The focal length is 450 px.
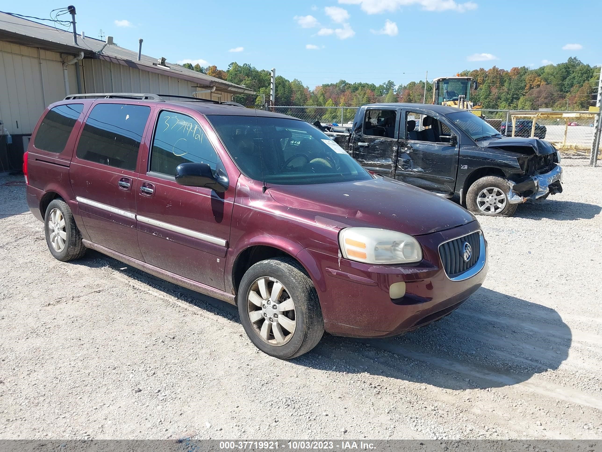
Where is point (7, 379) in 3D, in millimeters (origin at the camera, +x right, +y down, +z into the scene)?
(-1976, 1033, 3051)

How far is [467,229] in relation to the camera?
344 centimetres

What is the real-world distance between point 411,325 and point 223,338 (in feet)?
5.05

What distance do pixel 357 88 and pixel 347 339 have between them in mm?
72277

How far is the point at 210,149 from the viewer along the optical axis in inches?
147

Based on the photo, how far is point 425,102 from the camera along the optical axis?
47.1 m

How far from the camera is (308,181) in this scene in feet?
12.3

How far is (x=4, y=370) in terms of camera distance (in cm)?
316

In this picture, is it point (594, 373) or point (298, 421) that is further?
point (594, 373)

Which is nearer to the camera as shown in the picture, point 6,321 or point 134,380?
point 134,380

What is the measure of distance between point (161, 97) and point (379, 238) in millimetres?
2834

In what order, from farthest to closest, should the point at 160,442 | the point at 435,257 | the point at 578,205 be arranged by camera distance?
the point at 578,205 > the point at 435,257 > the point at 160,442

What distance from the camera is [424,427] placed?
269 cm

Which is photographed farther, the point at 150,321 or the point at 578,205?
the point at 578,205

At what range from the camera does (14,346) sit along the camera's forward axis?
11.5 feet

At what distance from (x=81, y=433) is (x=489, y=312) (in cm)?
355

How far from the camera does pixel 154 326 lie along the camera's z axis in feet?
12.7

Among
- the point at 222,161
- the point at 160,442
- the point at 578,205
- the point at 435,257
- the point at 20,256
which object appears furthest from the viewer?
the point at 578,205

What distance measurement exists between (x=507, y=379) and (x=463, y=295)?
0.65m

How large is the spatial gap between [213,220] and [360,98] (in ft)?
205

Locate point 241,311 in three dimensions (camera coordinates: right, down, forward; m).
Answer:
(-0.46, 0.66, 3.51)

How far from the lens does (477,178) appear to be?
8438mm

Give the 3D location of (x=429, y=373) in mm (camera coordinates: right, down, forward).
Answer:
(930, 1068, 3279)
